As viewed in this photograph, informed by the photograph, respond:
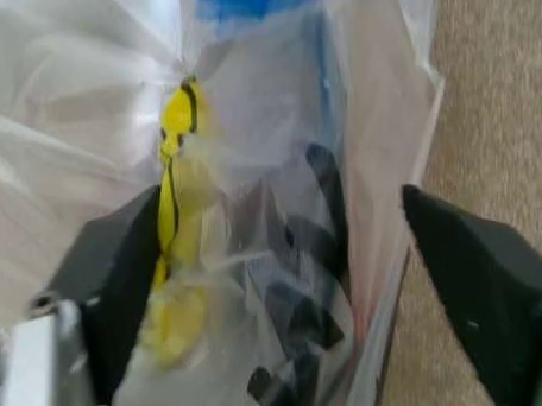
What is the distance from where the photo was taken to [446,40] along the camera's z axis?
1.244ft

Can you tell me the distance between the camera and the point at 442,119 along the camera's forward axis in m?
0.364

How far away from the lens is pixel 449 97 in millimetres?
365

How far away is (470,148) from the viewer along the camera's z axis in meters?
0.349

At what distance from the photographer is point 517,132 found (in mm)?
339

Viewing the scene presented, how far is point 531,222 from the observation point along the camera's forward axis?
1.047 ft

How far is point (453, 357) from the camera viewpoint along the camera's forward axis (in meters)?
0.304

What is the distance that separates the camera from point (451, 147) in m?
0.355

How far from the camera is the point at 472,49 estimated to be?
36.9cm
